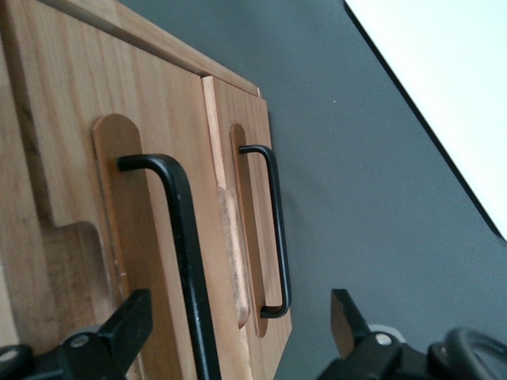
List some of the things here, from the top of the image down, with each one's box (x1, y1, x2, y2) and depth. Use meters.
wooden cabinet: [0, 0, 291, 379]; 0.135 m
white panel: [346, 0, 507, 238]; 0.327 m

